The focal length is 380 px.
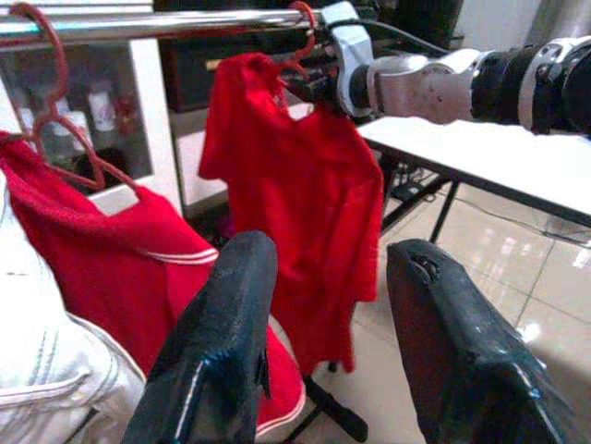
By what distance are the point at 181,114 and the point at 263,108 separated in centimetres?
54.1

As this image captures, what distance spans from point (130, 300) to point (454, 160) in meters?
0.523

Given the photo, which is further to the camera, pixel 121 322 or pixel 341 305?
pixel 341 305

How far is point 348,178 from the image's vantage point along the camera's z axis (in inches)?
19.92

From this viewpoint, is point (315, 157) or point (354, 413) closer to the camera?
point (315, 157)

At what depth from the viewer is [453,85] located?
330 mm

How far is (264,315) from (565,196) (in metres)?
0.630

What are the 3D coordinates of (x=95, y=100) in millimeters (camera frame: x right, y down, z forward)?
(-433, -258, 790)

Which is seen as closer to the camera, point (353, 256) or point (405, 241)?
point (405, 241)

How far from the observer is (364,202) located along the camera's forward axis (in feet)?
1.656

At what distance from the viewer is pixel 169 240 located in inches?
11.50

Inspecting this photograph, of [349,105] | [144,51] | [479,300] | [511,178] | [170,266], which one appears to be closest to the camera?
[479,300]

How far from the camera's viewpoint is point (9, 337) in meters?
0.200

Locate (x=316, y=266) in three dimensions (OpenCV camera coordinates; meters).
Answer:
(0.027, 0.073, 0.611)

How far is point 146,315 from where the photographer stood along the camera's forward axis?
0.336m

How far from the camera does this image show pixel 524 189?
0.567m

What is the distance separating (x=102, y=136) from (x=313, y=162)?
56.3cm

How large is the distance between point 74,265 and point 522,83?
41.1 centimetres

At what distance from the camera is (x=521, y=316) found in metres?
1.318

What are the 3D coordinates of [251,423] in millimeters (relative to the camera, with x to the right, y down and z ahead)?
(-9, 37, 69)

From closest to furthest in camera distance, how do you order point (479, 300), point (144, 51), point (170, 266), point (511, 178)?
1. point (479, 300)
2. point (170, 266)
3. point (511, 178)
4. point (144, 51)

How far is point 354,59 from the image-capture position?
40.0cm

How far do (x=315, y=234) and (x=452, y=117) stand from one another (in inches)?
11.67
